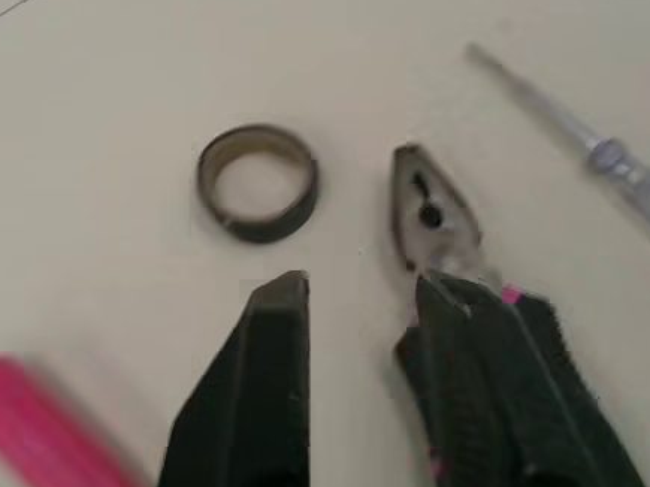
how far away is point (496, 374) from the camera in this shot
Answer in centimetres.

6.7

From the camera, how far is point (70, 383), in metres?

0.186

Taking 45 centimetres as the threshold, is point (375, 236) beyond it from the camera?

no

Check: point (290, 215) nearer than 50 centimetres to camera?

yes

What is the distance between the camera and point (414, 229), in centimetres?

18.6

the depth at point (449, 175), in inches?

8.1

